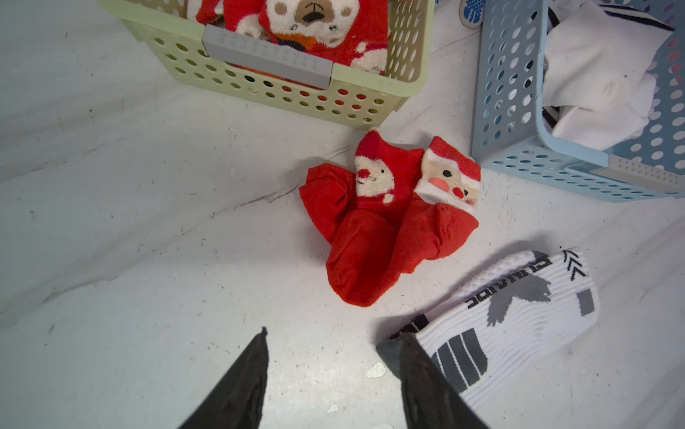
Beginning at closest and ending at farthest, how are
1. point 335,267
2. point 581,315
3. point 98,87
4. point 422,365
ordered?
point 422,365, point 335,267, point 98,87, point 581,315

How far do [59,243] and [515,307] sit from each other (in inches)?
15.38

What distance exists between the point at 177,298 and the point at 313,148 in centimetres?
16.6

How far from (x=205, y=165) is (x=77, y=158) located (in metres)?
0.097

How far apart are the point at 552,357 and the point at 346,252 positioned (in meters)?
0.247

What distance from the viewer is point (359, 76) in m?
0.156

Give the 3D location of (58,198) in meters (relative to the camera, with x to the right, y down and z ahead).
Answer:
(-0.224, -0.012, 0.184)

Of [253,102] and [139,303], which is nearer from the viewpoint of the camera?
[139,303]

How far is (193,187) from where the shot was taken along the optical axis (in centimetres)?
20.5

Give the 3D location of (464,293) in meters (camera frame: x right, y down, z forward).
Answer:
(0.115, 0.070, 0.232)

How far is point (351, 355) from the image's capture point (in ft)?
0.700

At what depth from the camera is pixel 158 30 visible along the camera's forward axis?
13.9 centimetres

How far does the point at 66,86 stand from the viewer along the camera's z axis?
195mm

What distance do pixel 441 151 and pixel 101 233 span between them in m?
0.302

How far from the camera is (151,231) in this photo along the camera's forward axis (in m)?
0.194

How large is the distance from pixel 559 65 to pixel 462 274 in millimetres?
210

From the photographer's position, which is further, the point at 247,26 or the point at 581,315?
the point at 581,315

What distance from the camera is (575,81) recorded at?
225 mm

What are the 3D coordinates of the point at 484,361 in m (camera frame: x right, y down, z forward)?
(0.128, 0.124, 0.222)

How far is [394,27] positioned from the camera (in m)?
0.245

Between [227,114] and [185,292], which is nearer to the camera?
[185,292]

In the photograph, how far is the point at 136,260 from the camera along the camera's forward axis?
19.0 cm

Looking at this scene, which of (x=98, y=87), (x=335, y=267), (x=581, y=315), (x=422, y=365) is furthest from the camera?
(x=581, y=315)
